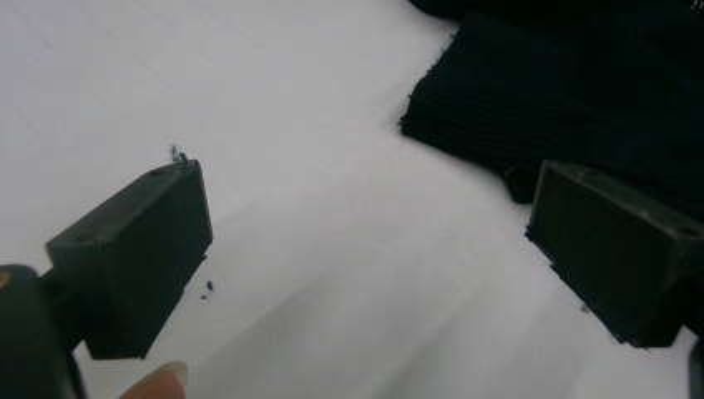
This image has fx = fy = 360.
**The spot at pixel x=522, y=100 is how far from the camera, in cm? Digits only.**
18.9

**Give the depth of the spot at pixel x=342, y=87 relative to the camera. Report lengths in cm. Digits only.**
20.0

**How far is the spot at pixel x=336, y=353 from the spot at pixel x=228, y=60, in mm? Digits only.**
170

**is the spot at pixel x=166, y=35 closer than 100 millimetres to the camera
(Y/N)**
N

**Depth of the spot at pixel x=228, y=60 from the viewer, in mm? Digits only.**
204

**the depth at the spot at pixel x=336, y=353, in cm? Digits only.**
11.1

